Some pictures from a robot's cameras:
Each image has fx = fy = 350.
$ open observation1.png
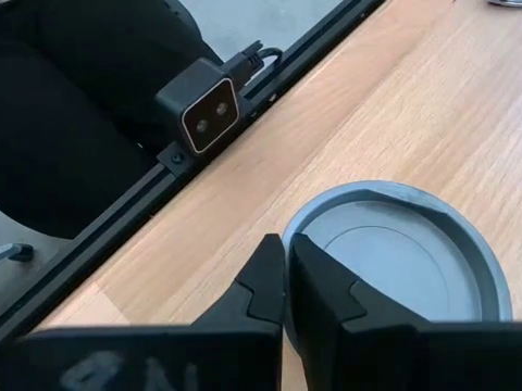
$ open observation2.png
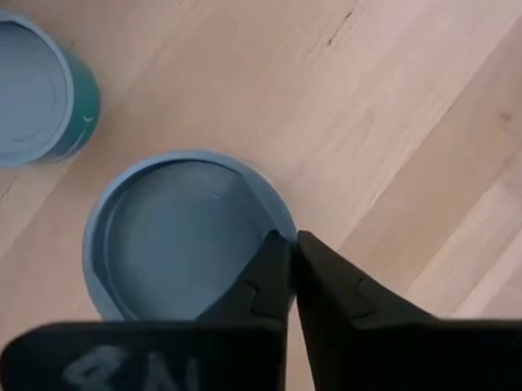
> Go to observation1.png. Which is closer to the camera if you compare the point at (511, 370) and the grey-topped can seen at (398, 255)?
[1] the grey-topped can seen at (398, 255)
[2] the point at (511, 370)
[2] the point at (511, 370)
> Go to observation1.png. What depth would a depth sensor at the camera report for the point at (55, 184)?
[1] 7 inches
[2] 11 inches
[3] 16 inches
[3] 16 inches
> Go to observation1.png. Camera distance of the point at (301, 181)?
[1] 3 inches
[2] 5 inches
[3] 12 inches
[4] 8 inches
[4] 8 inches
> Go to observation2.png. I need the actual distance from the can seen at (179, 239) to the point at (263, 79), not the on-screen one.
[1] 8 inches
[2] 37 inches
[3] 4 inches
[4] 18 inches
[3] 4 inches
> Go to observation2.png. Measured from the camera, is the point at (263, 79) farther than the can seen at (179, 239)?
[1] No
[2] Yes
[2] Yes
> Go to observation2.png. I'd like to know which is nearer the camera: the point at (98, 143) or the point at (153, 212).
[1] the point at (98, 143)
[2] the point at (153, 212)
[2] the point at (153, 212)
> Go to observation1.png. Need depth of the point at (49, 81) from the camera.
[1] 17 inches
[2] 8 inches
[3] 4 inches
[1] 17 inches
